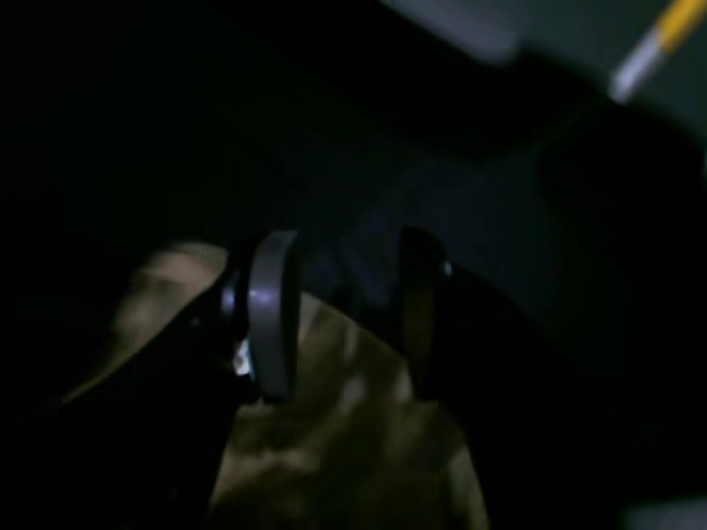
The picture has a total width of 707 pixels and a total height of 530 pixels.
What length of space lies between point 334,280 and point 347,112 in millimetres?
145

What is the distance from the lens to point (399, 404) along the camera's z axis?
258 millimetres

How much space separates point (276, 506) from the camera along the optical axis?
22.5 cm

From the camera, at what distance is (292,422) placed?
0.802 ft

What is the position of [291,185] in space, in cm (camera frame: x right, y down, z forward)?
(-4.9, -6.2, 31.6)

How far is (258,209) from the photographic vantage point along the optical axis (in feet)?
1.01

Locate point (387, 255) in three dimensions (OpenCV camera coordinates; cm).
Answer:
(2.5, -0.7, 29.8)

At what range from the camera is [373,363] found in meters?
0.27

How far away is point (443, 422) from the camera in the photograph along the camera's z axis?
0.26 m

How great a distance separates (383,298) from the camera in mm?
286

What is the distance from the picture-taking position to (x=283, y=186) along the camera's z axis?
316mm

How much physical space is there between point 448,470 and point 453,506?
0.02 meters

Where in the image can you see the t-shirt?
(345,433)
